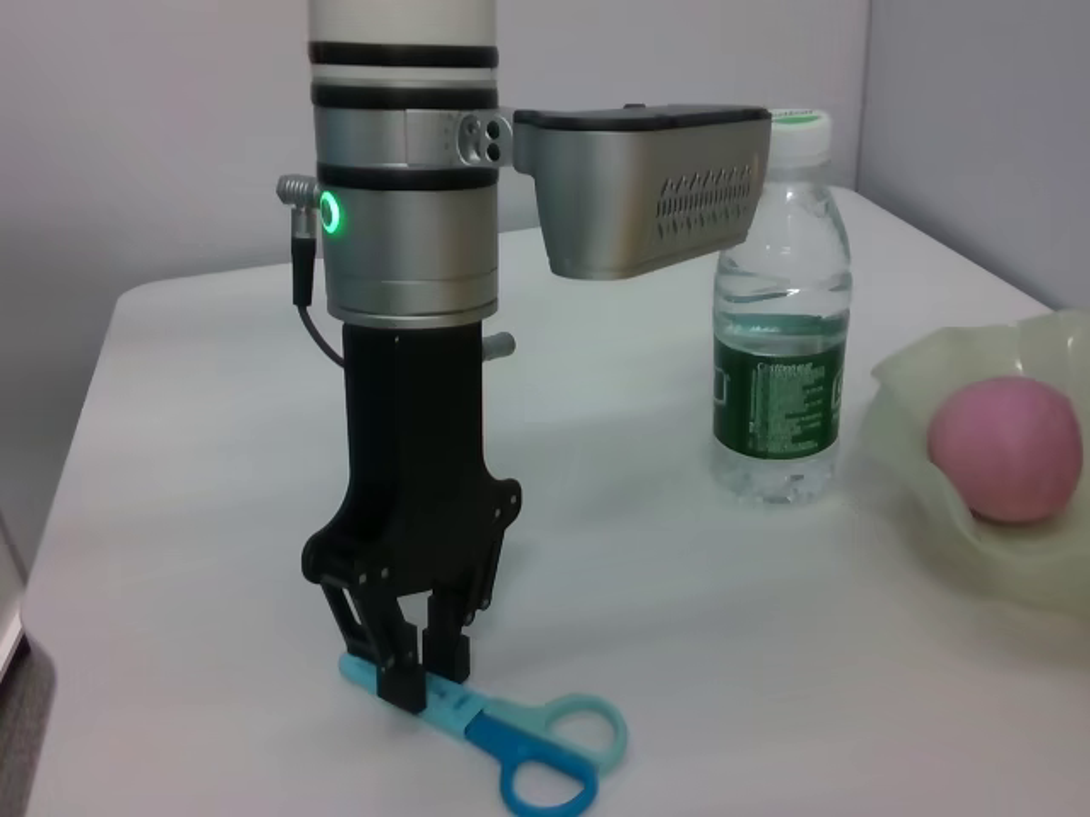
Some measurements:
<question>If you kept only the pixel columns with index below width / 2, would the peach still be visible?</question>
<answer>No.</answer>
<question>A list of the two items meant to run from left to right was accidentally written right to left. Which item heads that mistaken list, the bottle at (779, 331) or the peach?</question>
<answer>The peach.</answer>
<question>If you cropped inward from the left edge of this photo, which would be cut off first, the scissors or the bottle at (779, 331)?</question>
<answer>The scissors.</answer>
